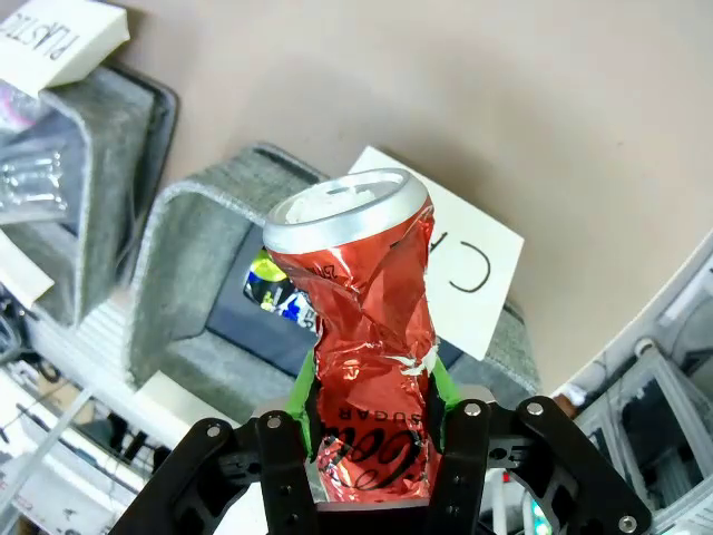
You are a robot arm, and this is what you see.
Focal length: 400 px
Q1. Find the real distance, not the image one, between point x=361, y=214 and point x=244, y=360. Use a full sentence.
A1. The 3D distance between point x=361, y=214 and point x=244, y=360 comes to 0.267 metres.

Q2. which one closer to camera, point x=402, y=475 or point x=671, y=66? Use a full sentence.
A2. In the depth comparison of point x=402, y=475 and point x=671, y=66, the closer one is point x=402, y=475.

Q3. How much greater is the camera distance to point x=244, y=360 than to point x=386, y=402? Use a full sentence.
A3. Along the optical axis, point x=244, y=360 lies beyond point x=386, y=402 by 0.219 metres.

